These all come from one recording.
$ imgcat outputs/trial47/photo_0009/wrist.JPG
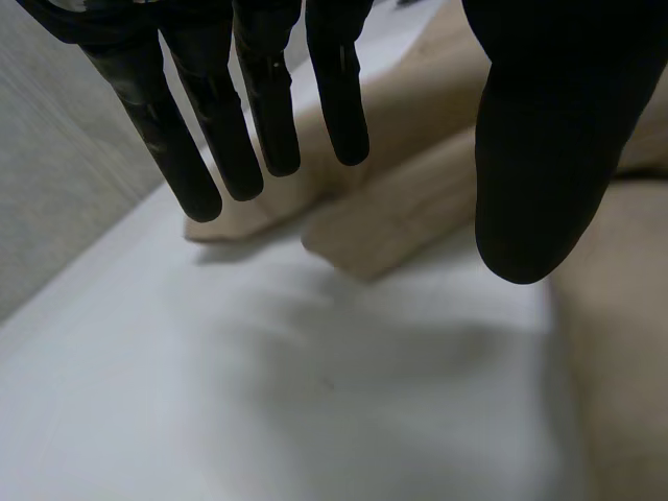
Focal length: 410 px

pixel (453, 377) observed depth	16.4 centimetres
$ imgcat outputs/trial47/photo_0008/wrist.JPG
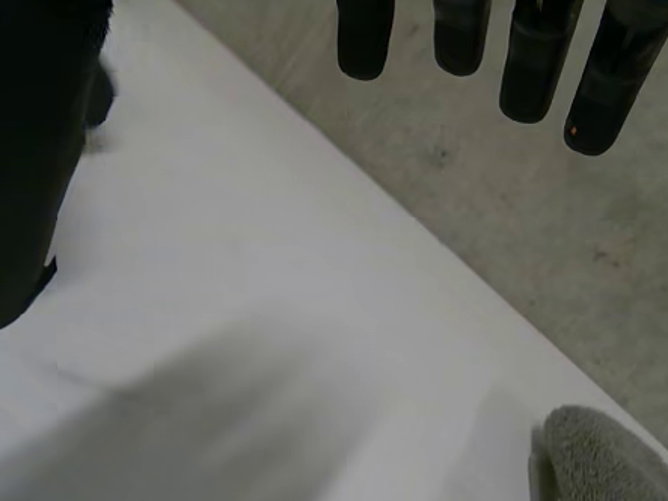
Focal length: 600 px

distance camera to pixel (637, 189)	60.2 centimetres
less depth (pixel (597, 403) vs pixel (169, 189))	Pixel (169, 189)
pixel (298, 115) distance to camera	71.4 centimetres
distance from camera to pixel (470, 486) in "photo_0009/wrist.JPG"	13.3 centimetres
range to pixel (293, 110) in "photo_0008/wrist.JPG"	71.1 centimetres
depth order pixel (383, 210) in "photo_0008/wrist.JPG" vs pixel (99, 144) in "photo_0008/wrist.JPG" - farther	Pixel (383, 210) in "photo_0008/wrist.JPG"
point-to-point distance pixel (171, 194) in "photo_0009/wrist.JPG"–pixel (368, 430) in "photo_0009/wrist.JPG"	46.2 centimetres
